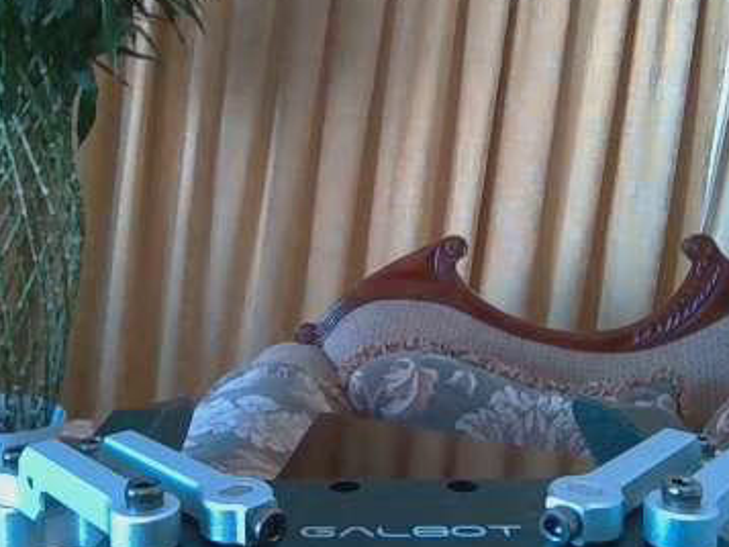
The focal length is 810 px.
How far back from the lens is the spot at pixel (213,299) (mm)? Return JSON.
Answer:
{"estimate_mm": 2559}
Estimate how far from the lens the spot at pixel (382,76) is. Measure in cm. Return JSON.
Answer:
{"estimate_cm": 241.9}
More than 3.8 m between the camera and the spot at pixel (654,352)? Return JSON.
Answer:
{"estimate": false}
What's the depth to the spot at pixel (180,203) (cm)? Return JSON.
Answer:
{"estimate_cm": 250.7}
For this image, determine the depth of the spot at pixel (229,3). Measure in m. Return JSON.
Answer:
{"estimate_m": 2.427}
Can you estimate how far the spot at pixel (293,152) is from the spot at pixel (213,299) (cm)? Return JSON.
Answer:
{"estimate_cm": 53.2}
